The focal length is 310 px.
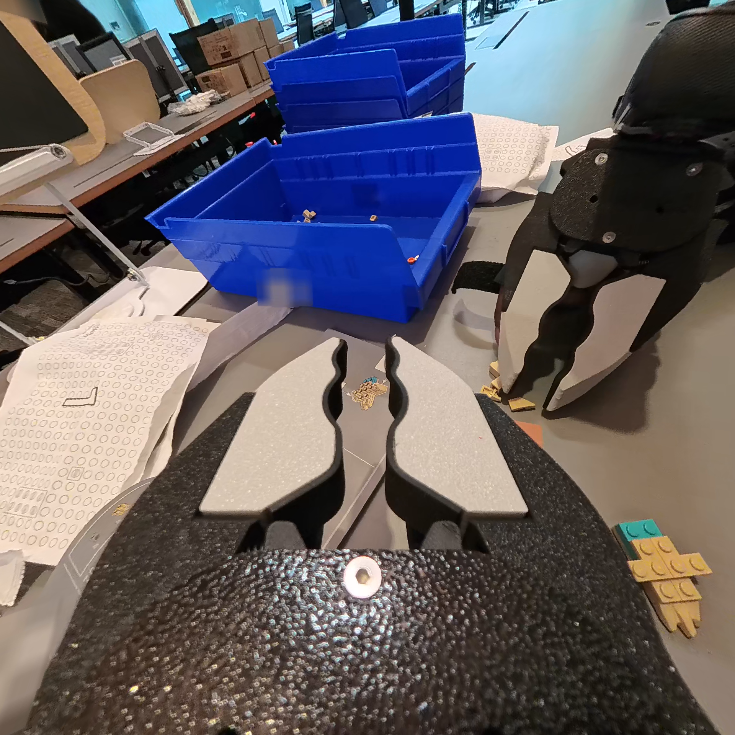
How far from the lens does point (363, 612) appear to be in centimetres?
4.5

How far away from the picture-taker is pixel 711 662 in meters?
0.130

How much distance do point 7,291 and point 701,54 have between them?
70.17 inches

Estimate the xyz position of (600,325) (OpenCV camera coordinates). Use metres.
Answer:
(0.135, -0.024, 0.178)

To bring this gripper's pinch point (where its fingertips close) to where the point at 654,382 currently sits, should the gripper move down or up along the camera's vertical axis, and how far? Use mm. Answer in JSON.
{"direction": "down", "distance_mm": 21}

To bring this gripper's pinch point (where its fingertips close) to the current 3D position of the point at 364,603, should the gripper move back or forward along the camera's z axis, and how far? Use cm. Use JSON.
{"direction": "back", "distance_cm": 9.7}

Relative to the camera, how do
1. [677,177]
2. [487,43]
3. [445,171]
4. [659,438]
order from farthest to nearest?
[487,43] → [445,171] → [659,438] → [677,177]

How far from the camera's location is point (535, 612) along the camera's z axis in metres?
0.045

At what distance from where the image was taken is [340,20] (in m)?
3.686

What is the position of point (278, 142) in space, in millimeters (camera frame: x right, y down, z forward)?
(-656, -1667, 2281)

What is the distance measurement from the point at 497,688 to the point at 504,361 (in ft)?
0.623

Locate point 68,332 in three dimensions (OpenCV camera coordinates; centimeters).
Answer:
(-31.0, -3.7, 31.9)

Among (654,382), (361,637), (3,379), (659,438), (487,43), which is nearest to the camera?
(361,637)

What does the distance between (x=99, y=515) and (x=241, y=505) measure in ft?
0.637

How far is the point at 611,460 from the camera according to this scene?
0.184 meters

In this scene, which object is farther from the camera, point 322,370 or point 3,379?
point 3,379

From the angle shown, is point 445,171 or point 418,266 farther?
point 445,171

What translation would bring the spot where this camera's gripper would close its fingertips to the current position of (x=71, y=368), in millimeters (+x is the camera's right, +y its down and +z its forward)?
(-264, 12, 133)

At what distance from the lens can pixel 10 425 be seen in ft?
0.850

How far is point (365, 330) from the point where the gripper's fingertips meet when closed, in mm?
157

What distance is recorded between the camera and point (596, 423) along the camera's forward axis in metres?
0.199

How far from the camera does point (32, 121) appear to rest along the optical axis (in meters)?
0.322

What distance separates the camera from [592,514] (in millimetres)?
62

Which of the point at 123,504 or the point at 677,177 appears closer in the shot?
the point at 677,177

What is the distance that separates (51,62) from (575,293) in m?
0.561

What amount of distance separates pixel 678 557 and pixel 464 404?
0.146 m

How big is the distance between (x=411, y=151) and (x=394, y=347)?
331 mm
